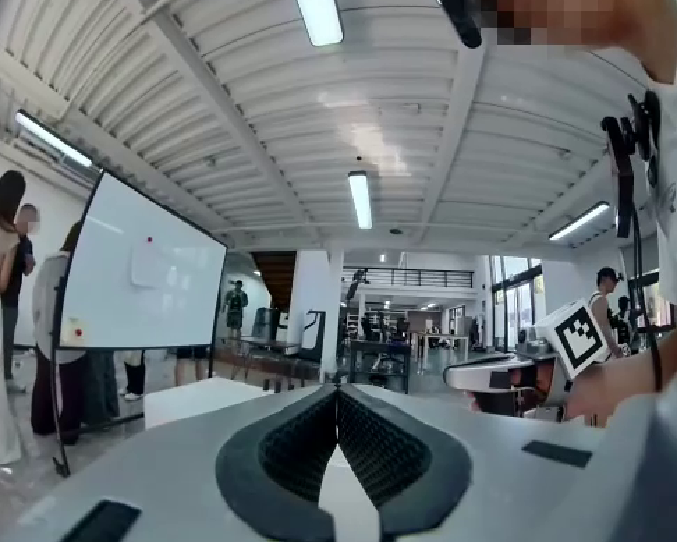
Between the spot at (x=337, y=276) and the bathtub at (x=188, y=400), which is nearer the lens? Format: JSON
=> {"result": "bathtub at (x=188, y=400)"}
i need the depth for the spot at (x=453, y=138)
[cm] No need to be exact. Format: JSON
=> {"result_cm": 159}
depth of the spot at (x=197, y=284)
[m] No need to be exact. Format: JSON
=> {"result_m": 1.48}
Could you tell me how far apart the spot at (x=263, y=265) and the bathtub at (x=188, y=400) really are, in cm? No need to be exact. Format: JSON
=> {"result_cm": 472}
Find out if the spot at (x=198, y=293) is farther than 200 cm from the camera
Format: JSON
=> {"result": false}
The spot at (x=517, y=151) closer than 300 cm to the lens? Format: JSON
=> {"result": true}
